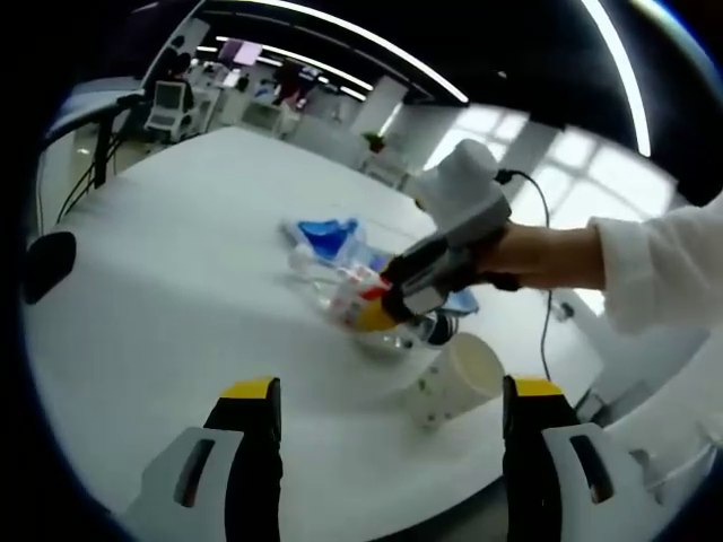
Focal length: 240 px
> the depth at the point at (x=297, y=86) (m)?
2.223 m
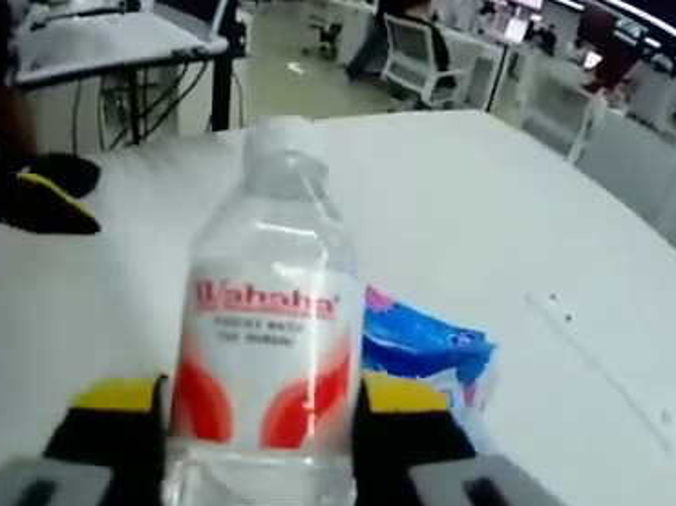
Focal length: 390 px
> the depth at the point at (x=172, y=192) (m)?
0.404 m
